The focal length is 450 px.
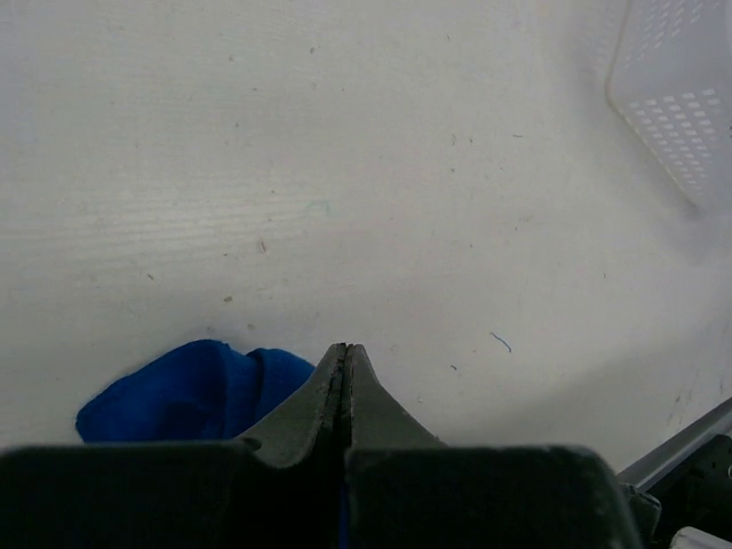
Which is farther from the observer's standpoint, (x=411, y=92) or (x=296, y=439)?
(x=411, y=92)

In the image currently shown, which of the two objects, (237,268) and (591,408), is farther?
(591,408)

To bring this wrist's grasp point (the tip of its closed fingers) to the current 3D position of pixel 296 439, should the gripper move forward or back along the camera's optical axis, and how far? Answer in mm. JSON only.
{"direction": "back", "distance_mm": 73}

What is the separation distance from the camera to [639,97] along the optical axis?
355 millimetres

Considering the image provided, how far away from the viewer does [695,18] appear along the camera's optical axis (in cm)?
30.4

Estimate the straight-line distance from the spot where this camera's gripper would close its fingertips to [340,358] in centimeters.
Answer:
2.0

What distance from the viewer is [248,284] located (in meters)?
0.204

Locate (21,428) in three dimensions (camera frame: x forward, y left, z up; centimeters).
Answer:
(15.6, 12.5, -5.3)

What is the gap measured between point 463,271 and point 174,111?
0.180m

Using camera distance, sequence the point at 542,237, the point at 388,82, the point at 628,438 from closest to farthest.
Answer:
the point at 388,82
the point at 542,237
the point at 628,438

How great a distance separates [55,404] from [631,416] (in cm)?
40.7

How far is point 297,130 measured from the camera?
22.1cm

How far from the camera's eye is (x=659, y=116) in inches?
14.19

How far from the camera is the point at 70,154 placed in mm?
169

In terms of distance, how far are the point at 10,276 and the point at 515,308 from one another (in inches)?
10.60

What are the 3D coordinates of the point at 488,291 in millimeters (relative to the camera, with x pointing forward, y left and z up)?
(289, -75, -8)

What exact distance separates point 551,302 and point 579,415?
9.1 centimetres

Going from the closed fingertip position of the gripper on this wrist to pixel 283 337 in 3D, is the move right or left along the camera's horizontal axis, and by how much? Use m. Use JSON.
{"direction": "left", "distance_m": 0.035}

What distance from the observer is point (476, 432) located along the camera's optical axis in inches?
10.90

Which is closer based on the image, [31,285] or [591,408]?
[31,285]

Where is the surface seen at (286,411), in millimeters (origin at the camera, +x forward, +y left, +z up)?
(91, 18, -27)

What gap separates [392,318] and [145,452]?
21.5 centimetres

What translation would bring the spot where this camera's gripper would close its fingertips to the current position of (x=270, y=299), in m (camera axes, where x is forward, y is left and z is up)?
(0.061, 0.040, 0.015)

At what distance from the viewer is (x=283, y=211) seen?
21.4 cm

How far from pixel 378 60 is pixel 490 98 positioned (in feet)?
0.296

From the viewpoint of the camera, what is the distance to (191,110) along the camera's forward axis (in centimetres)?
19.4

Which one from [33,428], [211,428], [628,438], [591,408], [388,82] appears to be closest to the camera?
[33,428]
